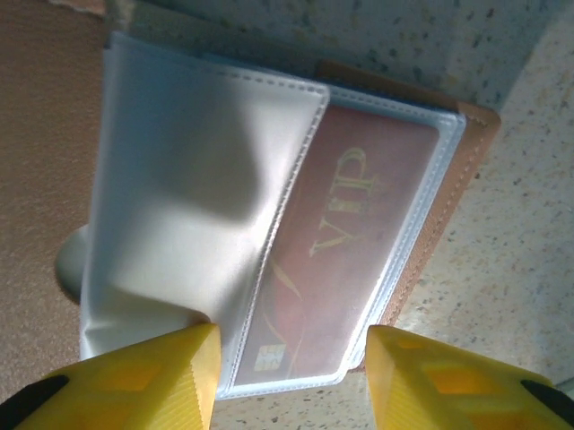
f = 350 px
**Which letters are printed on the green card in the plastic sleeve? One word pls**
VIP, though the card is red.

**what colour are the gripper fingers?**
The gripper fingers are yellow.

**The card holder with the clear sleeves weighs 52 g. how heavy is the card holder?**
The card holder weighs 52 g.

**Does the camera see pixel (127, 79) at a greater distance than the red credit card at (354, 237)? (yes/no)**
no

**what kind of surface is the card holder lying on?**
It's on a pale speckled surface that looks like stone or terrazzo.

**Of the two, pixel (47, 356) and pixel (85, 384), which one is farther back?**
pixel (47, 356)

